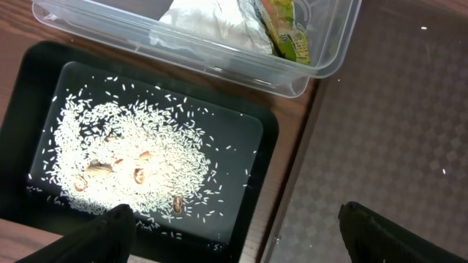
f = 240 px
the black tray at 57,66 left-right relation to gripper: Left
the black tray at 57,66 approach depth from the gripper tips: 206 mm
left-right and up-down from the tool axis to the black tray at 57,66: 206 mm left and 21 mm up
